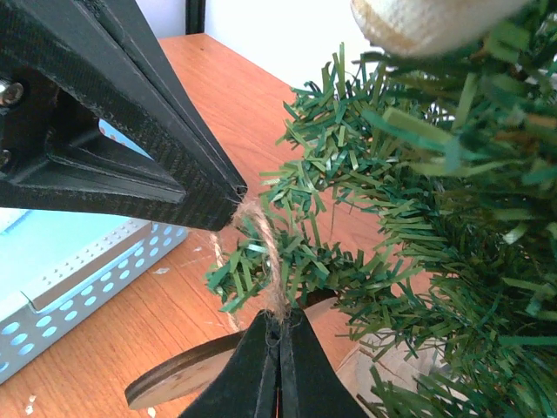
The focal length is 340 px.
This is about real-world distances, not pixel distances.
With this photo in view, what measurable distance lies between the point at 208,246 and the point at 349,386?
0.561 ft

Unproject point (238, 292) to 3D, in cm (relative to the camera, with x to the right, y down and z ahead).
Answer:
(-1.1, 2.4, 9.5)

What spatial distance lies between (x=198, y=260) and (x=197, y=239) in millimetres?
24

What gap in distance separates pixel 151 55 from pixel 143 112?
0.02 metres

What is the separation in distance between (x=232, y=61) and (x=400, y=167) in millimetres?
566

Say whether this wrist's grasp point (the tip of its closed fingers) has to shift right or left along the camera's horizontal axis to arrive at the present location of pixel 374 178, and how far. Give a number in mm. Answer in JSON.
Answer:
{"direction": "right", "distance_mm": 34}

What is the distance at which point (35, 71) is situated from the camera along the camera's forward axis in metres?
0.08

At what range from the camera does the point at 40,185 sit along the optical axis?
0.10m

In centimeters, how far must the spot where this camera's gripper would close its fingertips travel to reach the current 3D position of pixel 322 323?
20.9

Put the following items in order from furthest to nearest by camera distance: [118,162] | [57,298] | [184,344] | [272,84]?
[272,84]
[184,344]
[57,298]
[118,162]

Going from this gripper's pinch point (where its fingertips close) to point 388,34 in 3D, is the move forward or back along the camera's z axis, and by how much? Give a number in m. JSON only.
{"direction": "back", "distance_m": 0.047}

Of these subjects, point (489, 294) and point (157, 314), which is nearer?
point (489, 294)

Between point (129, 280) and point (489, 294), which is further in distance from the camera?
point (129, 280)

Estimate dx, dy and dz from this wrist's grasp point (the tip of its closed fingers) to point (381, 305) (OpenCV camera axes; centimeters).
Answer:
(3.6, 0.3, 2.8)

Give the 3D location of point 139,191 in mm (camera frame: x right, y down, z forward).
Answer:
(-42, -5, 103)

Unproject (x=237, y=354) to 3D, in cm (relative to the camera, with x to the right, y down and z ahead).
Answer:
(-0.8, 2.9, 6.7)

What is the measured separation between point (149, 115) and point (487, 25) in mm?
73

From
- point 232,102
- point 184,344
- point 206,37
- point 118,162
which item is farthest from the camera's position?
point 206,37

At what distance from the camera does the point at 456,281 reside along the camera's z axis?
143mm

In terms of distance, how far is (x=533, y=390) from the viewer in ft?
0.36

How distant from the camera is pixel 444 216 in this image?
0.13 m

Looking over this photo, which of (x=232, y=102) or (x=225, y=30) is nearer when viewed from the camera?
(x=232, y=102)

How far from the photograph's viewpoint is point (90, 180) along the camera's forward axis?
10.2 centimetres

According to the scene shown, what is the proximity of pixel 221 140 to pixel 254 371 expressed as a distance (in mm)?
404

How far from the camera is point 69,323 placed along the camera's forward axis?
23.3cm

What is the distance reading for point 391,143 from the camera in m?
0.12

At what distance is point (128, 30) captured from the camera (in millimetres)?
93
